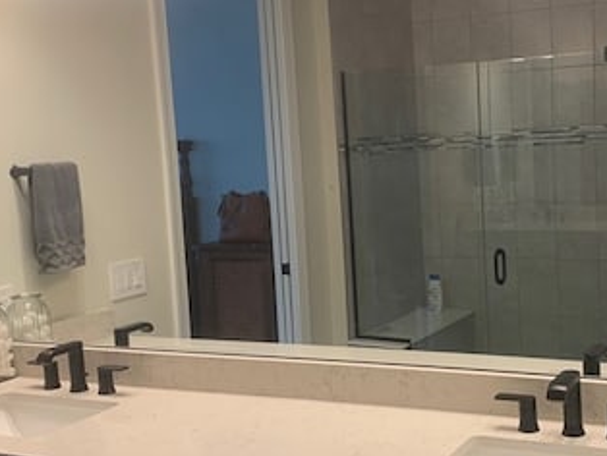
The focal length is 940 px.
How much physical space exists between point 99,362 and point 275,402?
603 millimetres

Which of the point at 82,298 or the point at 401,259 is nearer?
the point at 401,259

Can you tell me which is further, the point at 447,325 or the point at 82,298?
the point at 82,298

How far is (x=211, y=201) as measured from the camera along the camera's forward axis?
256 cm

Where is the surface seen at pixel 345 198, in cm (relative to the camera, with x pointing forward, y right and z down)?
(233, 10, -7)

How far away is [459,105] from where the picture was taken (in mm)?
2170

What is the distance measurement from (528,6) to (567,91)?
0.21m

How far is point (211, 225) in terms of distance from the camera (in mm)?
2557

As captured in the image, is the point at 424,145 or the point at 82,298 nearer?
the point at 424,145

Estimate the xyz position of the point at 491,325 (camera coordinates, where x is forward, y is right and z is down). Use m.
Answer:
(2.15, 0.44, 0.23)

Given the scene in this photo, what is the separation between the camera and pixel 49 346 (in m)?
2.76

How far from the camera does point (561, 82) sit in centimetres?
202

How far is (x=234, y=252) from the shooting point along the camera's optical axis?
8.24 feet

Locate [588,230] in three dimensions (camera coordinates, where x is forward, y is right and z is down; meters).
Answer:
(2.02, 0.63, 0.01)

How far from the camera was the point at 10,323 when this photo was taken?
2825mm

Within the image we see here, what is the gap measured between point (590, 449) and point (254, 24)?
1.32m

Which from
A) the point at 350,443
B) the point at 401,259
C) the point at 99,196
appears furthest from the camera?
the point at 99,196

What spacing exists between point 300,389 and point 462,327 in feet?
1.41

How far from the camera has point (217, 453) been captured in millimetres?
1946

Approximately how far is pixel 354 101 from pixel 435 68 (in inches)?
9.0

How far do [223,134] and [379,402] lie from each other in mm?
822

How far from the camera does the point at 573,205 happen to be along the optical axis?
80.2 inches

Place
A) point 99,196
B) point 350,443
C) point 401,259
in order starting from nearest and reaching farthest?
point 350,443 → point 401,259 → point 99,196
